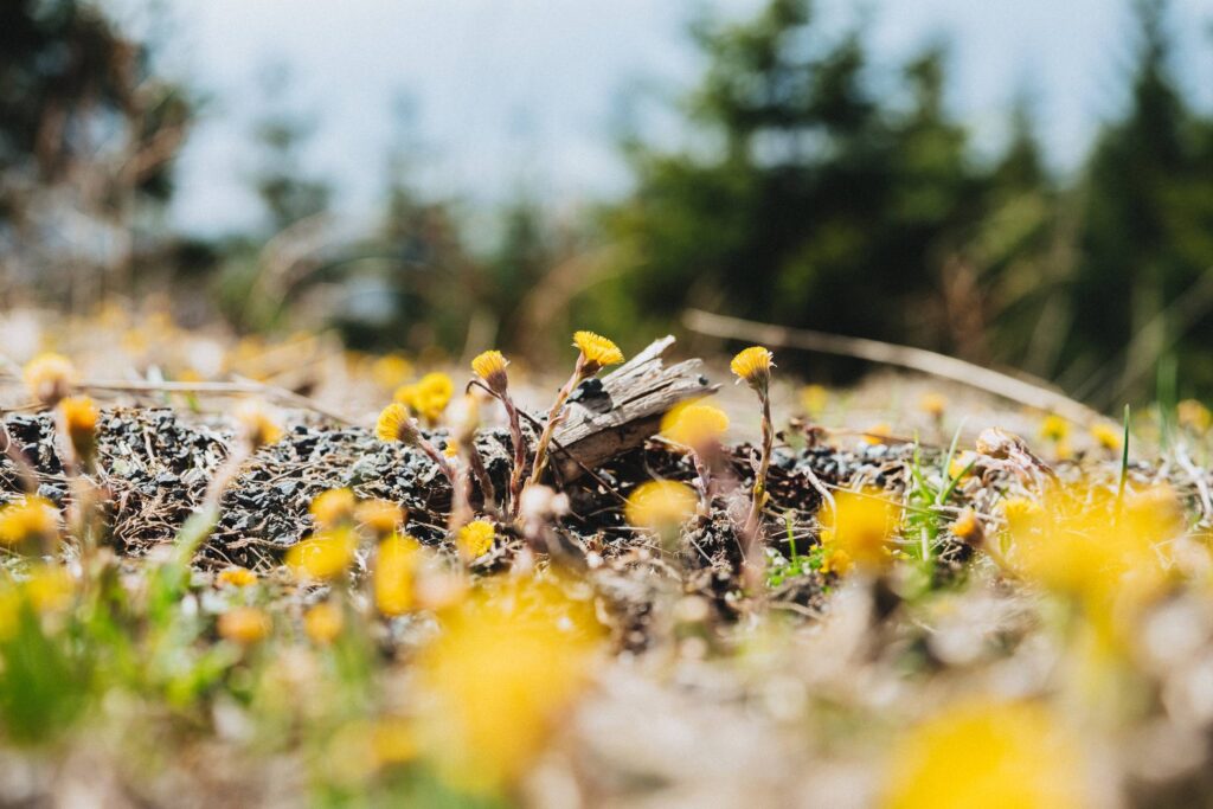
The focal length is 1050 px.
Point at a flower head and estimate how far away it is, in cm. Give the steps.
Pixel: (861, 526)
Endpoints: (841, 492), (885, 565)
Apparent size = sqrt((885 - 841)^2 + (565 - 492)^2) = 85 px
True size: about 2.6 cm
Depth = focal length * true size / apparent size = 1050 * 2.6 / 85 = 32.1 cm
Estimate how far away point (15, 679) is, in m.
0.254
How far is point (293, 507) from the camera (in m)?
0.449
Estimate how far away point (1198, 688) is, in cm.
20.7
